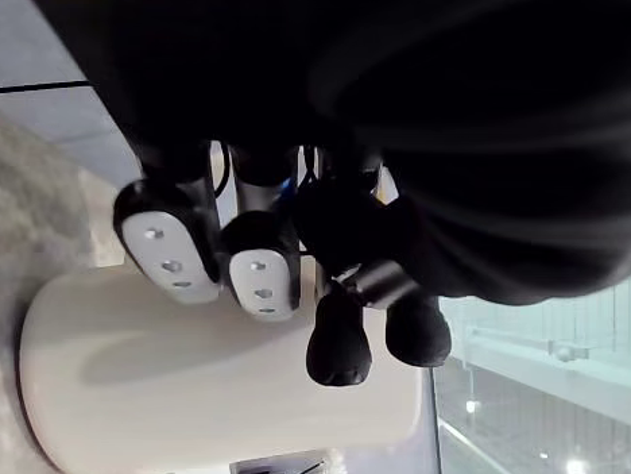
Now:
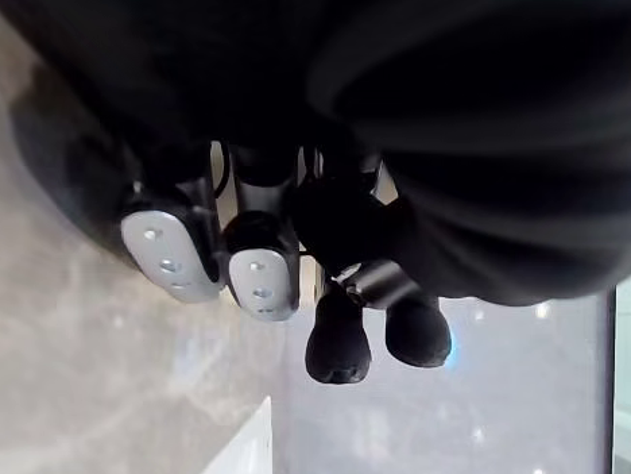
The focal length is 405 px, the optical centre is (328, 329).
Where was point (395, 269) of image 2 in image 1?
on the gripper
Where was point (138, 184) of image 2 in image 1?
on the gripper
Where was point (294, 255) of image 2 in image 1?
on the gripper
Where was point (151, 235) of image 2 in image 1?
on the gripper
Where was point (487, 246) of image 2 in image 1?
on the gripper
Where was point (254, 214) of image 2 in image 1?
on the gripper
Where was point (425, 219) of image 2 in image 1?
on the gripper
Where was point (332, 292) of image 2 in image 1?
on the gripper
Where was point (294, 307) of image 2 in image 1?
on the gripper
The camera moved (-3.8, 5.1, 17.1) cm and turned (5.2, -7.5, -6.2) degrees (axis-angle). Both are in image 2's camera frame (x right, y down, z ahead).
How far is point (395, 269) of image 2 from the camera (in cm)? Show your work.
Match in image 1: it moves with the camera, so can't triangulate
Depth by eye ≈ 9.2 cm
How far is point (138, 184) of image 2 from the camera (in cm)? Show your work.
Match in image 1: it moves with the camera, so can't triangulate
Depth by eye ≈ 8.3 cm
